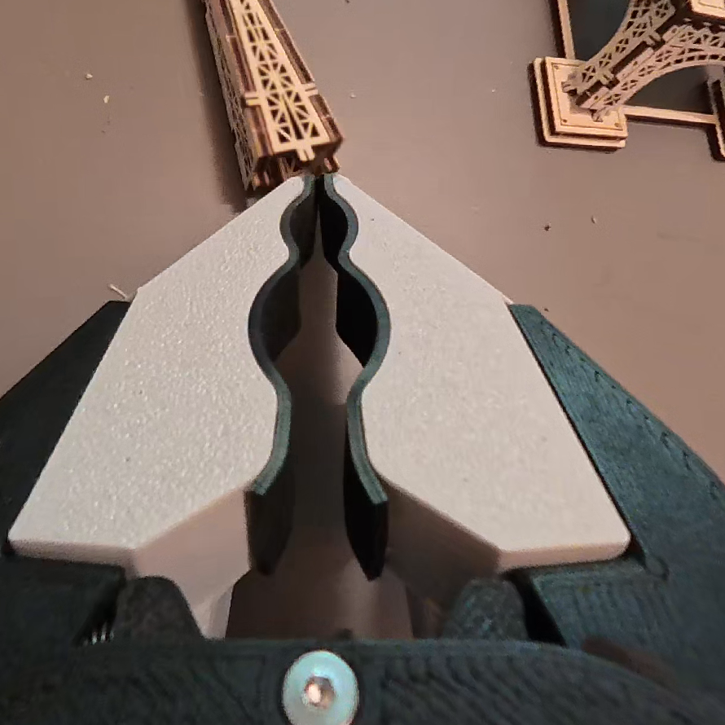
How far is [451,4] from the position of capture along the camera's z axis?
0.17 m

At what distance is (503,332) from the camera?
9.2 centimetres

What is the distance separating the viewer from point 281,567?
0.468 ft

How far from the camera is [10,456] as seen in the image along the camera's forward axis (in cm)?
7.3

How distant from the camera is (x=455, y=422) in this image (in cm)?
8.0

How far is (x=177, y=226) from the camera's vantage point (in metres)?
0.14

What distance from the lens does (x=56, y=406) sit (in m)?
0.08

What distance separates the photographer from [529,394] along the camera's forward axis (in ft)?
0.28

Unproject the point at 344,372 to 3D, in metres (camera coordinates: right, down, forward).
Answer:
(-0.005, 0.001, 0.151)

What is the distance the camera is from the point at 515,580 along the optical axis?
2.69 inches

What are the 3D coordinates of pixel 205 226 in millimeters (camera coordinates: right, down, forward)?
(-36, -31, 143)

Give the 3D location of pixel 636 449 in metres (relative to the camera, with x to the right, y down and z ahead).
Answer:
(0.030, 0.009, 0.079)
